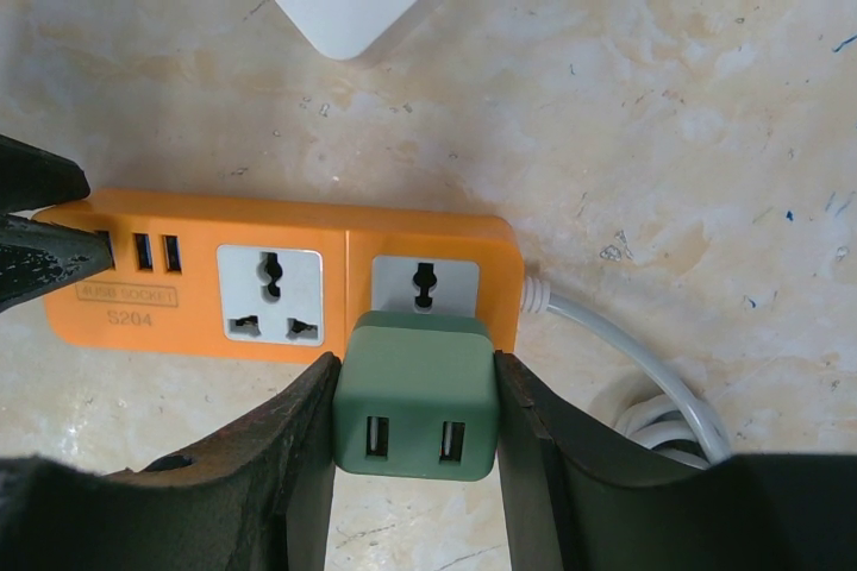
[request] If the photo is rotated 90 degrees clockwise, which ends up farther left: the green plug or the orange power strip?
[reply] the green plug
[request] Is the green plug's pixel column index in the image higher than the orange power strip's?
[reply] yes
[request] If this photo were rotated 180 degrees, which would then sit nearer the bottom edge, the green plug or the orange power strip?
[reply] the orange power strip
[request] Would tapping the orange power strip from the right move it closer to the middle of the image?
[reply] no
